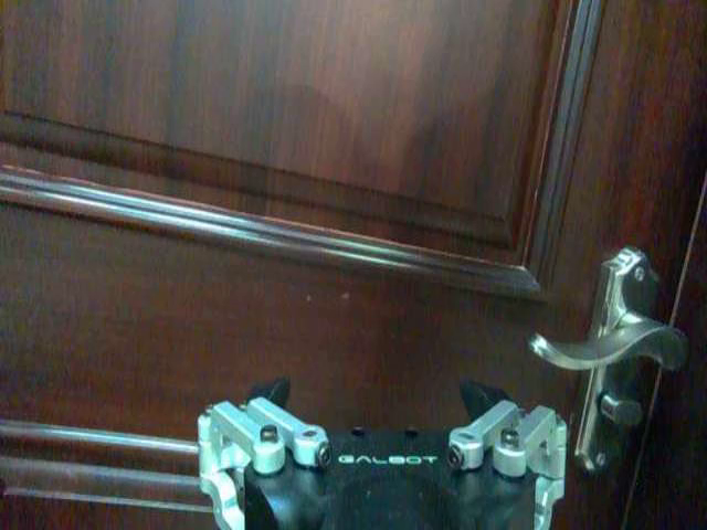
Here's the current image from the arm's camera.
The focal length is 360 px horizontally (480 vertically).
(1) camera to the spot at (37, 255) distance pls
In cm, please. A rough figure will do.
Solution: 24 centimetres
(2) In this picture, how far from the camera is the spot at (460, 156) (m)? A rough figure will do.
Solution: 0.26 metres
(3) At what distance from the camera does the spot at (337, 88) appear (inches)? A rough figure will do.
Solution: 10 inches
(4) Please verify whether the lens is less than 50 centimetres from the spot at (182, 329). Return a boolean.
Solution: True
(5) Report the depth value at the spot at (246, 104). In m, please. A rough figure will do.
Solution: 0.24 metres
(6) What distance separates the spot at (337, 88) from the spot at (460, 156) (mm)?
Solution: 94 millimetres
